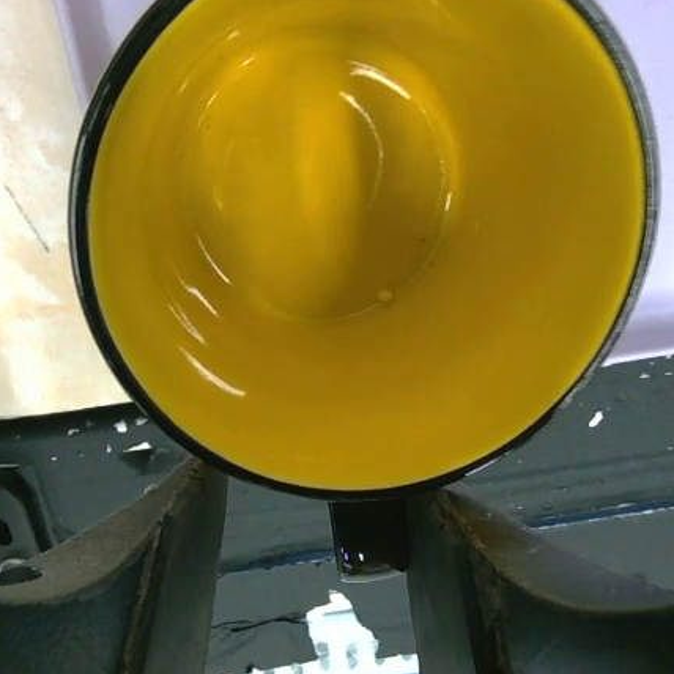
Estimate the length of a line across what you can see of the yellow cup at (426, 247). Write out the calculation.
Real size ≈ 8.1 cm
Edges: (73, 247), (649, 247)
Apparent size = 649 - 73 = 576 px
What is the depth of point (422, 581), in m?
0.110
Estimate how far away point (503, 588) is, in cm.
6.6
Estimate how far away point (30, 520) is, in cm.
20.2
